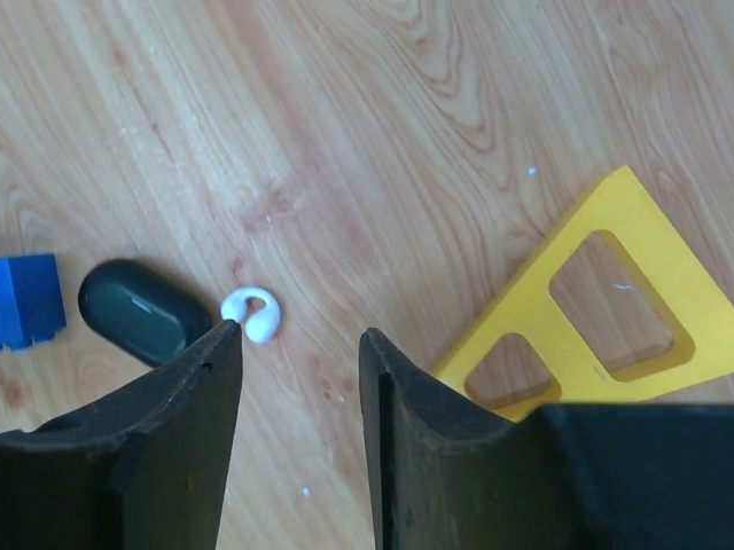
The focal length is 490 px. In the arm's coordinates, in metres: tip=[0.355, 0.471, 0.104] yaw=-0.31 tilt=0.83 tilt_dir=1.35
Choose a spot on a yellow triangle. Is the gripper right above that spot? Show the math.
Yellow triangle: at (717, 346)
Going straight down, the gripper lands at: (325, 300)
Error right in the image ≈ 0.160 m
Error up in the image ≈ -0.015 m
Image right, in the arm's axes = (cos(yaw), sin(yaw)) = (cos(-0.31), sin(-0.31)) = (0.952, -0.305)
Image up, in the arm's axes = (-sin(yaw), cos(yaw)) = (0.305, 0.952)
Move = error right × image right + error up × image up = 0.160 × (0.952, -0.305) + (-0.015) × (0.305, 0.952) = (0.148, -0.063) m
Target = tip + move = (0.355, 0.471) + (0.148, -0.063) = (0.503, 0.408) m
Length of the move = √(0.148² + (-0.063)²) = 0.161 m
Lined up (within 0.02 m)? 0.161 ≥ 0.02, so no
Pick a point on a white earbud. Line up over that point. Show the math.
White earbud: at (260, 325)
Going straight down, the gripper lands at: (325, 300)
Error right in the image ≈ -0.029 m
Error up in the image ≈ -0.010 m
Image right, in the arm's axes = (cos(yaw), sin(yaw)) = (cos(-0.31), sin(-0.31)) = (0.952, -0.305)
Image up, in the arm's axes = (-sin(yaw), cos(yaw)) = (0.305, 0.952)
Move = error right × image right + error up × image up = -0.029 × (0.952, -0.305) + (-0.010) × (0.305, 0.952) = (-0.031, -0.001) m
Target = tip + move = (0.355, 0.471) + (-0.031, -0.001) = (0.324, 0.470) m
Length of the move = √((-0.031)² + (-0.001)²) = 0.031 m
Lined up already (within 0.02 m)? 0.031 ≥ 0.02, so no
